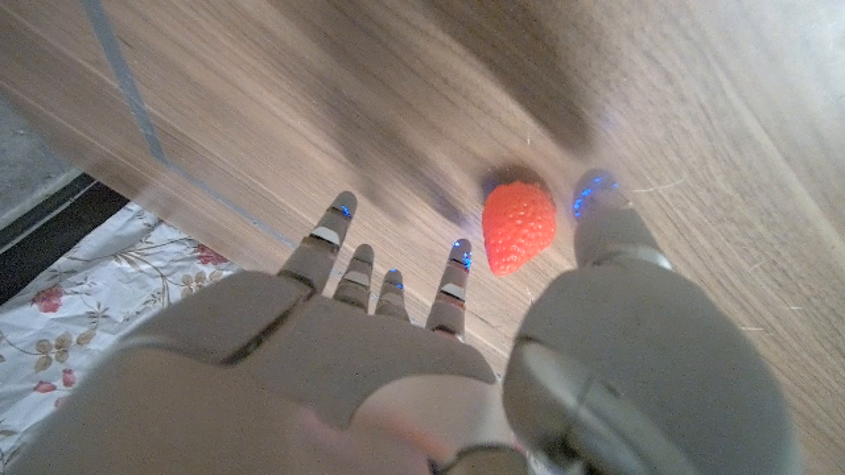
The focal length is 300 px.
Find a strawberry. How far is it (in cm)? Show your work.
Position in the image: (515, 224)
Endpoints: (482, 228), (556, 228)
Span in pixels = 556 - 482 = 74 px
Actual span ~ 3.6 cm
Distance = focal length * actual span / span in pixels = 300 * 3.6 / 74 = 14.6 cm
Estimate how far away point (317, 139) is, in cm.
20.4
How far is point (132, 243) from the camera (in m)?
0.505
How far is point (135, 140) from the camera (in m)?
0.319
